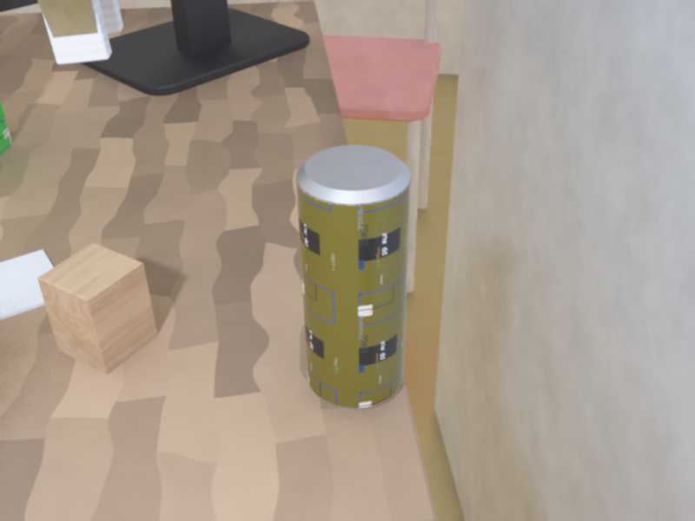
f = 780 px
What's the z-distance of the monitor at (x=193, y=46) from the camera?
about 32.6 inches
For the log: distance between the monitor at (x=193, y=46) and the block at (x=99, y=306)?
about 19.1 inches
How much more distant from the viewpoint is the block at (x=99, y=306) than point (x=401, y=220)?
about 2.4 inches
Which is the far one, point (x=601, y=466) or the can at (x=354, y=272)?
point (x=601, y=466)
